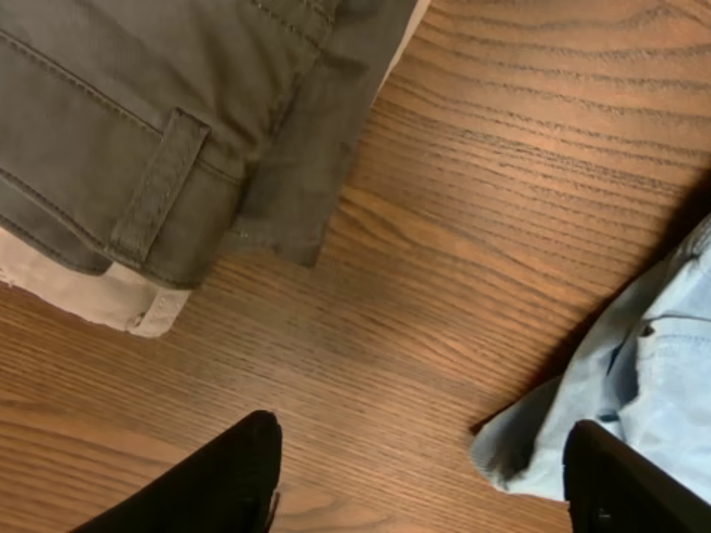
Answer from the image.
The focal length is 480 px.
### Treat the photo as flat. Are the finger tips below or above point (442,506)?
Above.

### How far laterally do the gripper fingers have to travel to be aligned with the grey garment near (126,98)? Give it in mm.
Left by 83 mm.

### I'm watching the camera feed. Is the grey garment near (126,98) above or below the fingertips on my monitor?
Above.

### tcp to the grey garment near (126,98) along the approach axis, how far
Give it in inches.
2.7 in.

